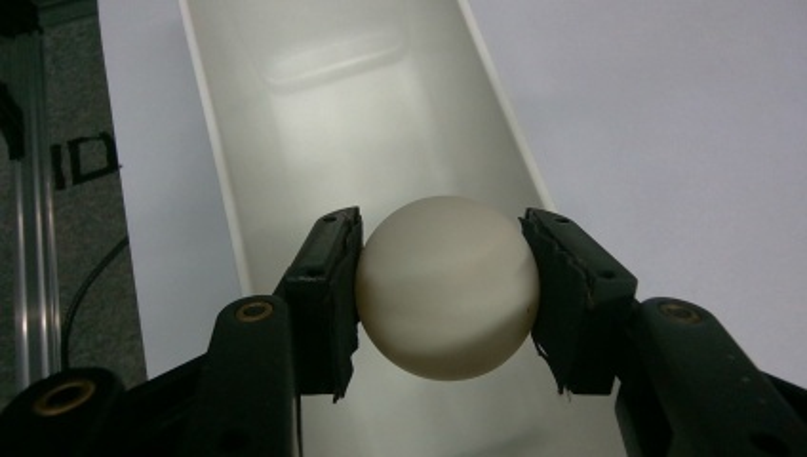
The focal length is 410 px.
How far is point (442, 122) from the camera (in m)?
0.23
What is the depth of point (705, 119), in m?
0.23
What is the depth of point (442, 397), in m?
0.20
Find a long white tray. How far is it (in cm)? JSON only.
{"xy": [360, 119], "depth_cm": 23.2}
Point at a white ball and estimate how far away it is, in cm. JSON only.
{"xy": [446, 273], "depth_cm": 8.9}
